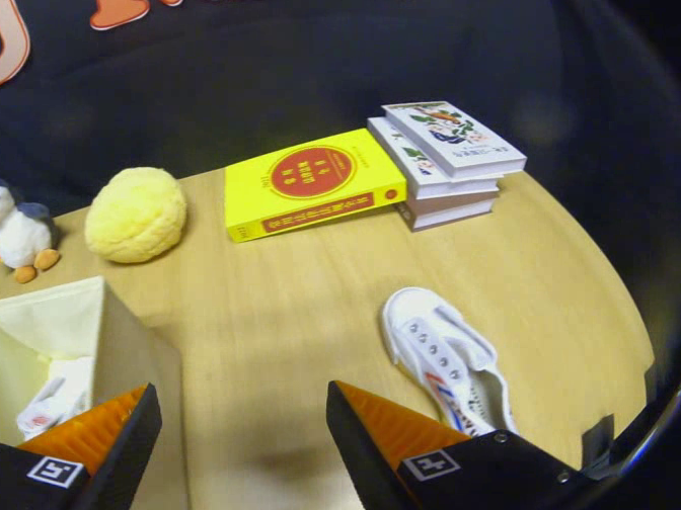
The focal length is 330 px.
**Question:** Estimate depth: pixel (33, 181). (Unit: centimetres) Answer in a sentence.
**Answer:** The z-distance from the camera to pixel (33, 181) is 56.4cm.

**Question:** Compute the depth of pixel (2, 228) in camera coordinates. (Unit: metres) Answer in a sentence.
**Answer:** Looking through the camera, pixel (2, 228) is about 0.344m away.

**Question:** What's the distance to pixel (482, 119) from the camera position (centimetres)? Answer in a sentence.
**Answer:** Pixel (482, 119) lies at roughly 73.8cm from the camera.

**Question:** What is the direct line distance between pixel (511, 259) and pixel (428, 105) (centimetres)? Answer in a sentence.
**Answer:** The Euclidean distance from pixel (511, 259) to pixel (428, 105) measures 38.2cm.

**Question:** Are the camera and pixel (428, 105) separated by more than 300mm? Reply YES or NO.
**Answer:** YES

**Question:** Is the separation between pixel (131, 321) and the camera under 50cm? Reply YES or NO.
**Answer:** YES

